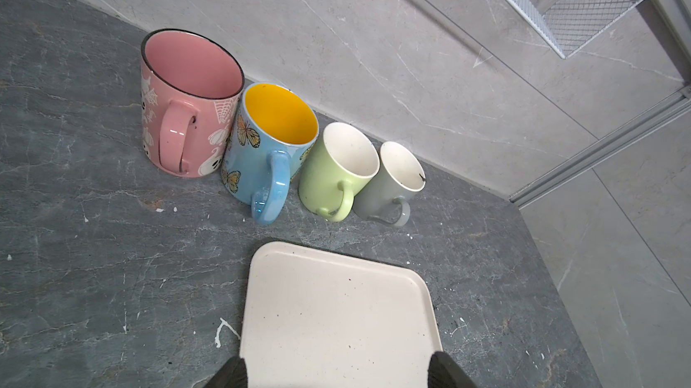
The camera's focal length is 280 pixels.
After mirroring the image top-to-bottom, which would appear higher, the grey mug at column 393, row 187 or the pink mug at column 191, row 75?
The grey mug

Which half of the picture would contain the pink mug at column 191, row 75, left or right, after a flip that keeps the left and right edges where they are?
Left

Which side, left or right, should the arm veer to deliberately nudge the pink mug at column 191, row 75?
Left

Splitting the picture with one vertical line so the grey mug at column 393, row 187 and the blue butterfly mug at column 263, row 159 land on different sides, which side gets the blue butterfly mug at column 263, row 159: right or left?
Left

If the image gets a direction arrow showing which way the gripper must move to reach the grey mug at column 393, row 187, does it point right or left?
Right

